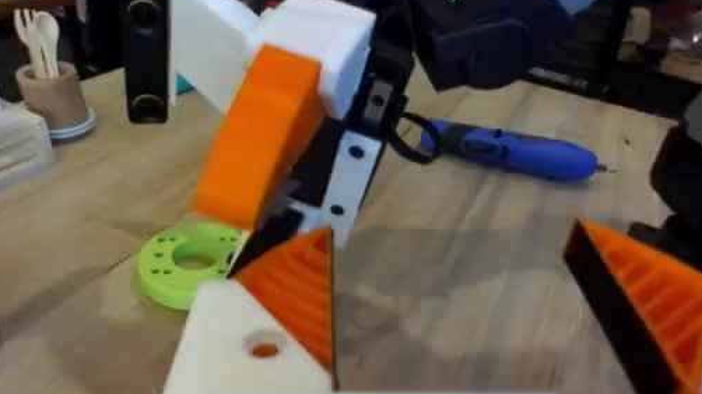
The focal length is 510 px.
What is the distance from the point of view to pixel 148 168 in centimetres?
52.8

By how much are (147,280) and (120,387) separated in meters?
0.08

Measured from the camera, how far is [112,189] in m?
0.49

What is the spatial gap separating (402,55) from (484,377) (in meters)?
0.24

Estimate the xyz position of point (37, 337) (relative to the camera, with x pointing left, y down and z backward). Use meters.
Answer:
(0.214, 0.096, -0.334)

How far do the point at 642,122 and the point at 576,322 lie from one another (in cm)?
53.4

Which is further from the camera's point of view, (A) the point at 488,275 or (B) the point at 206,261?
(A) the point at 488,275

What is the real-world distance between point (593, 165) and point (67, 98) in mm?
589

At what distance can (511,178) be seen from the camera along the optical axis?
0.61 metres

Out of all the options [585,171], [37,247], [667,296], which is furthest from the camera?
[585,171]

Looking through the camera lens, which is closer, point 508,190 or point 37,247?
point 37,247

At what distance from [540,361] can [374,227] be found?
18.8 cm

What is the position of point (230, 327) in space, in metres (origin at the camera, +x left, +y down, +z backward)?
(0.027, 0.029, -0.110)

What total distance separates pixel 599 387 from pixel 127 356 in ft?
1.08

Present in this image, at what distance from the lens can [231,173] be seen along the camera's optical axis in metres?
0.15

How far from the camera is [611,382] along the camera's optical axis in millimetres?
373

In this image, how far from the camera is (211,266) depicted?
392 mm

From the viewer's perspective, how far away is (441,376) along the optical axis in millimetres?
356

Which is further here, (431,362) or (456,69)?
(431,362)

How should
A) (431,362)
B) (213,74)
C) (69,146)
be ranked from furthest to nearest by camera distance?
(69,146)
(431,362)
(213,74)

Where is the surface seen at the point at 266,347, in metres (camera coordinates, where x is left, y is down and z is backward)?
(0.018, 0.032, -0.106)

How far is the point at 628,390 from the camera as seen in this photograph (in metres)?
0.37

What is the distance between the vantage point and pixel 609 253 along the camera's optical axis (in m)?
0.15
